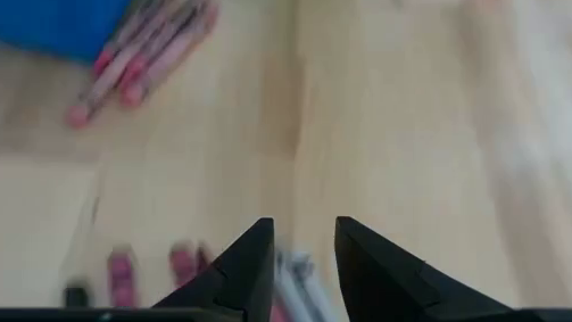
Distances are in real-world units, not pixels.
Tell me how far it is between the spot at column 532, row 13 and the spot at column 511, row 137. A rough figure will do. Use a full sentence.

Between the spot at column 532, row 13 and the spot at column 511, row 137, the distance is 15 centimetres.

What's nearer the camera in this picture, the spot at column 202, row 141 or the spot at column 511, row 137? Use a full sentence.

Of the spot at column 202, row 141 and the spot at column 511, row 137, the lower depth value goes to the spot at column 202, row 141.

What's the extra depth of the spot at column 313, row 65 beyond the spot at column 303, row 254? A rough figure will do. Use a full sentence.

Behind the spot at column 303, row 254, at a greater camera distance, sits the spot at column 313, row 65, by 6 centimetres.

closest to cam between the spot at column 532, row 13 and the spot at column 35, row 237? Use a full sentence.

In the comparison between the spot at column 532, row 13 and the spot at column 35, row 237, the closer to the camera is the spot at column 35, row 237.

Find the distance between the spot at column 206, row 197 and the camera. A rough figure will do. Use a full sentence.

From where the picture was taken, the spot at column 206, row 197 is about 17 centimetres away.

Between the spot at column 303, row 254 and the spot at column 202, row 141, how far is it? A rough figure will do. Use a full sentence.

The segment joining the spot at column 202, row 141 and the spot at column 303, row 254 has a length of 7 centimetres.

